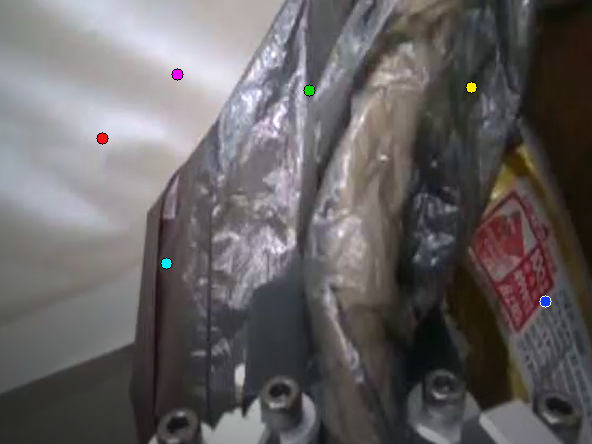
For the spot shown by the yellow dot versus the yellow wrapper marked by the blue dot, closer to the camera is the spot shown by the yellow dot.
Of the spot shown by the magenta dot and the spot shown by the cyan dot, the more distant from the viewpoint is the spot shown by the magenta dot.
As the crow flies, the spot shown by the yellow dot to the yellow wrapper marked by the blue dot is 9 cm.
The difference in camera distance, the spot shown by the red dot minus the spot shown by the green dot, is 8 cm.
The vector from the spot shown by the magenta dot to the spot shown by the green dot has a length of 9 cm.
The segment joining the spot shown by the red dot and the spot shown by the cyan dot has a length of 8 cm.
